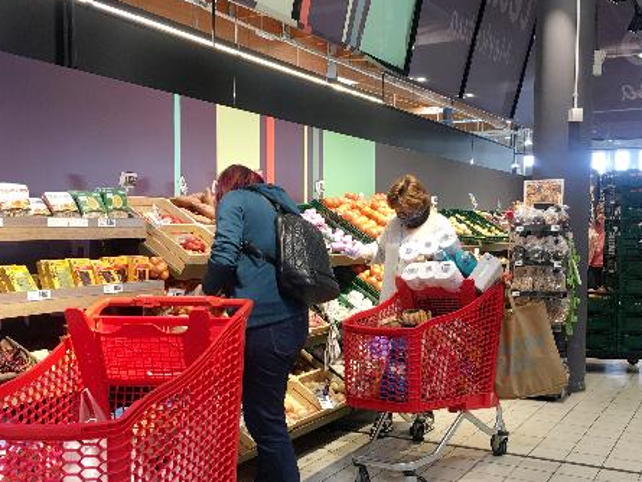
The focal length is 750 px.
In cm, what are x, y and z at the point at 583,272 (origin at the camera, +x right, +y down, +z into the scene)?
(235, 28, 665)

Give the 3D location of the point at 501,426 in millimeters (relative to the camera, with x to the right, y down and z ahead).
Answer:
(1155, 1187, 4776)

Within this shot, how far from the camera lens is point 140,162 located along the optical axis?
5.11 m

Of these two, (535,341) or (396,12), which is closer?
(535,341)

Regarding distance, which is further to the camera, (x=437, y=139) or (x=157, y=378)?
(x=437, y=139)

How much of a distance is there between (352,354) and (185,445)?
199cm

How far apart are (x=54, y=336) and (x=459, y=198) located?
7356 mm

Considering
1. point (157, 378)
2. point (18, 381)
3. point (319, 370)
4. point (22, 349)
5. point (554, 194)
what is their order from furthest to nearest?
point (554, 194) > point (319, 370) > point (22, 349) > point (157, 378) > point (18, 381)

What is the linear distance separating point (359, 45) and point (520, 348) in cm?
348

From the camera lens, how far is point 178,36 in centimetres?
573

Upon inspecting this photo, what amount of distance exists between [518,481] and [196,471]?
256cm

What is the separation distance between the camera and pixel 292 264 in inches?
131

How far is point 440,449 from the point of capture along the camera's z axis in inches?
163

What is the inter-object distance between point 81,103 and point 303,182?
2.58 meters

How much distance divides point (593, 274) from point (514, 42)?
4.41 metres

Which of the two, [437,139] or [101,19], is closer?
[101,19]

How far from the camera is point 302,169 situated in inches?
267

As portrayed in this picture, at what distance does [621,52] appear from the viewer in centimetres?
1644

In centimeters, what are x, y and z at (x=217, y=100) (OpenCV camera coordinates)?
(-86, -116, 621)

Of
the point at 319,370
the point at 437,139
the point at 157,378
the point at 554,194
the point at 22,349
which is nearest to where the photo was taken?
the point at 157,378

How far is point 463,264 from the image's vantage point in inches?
170

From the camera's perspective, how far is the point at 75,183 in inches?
182

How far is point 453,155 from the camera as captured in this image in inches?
434
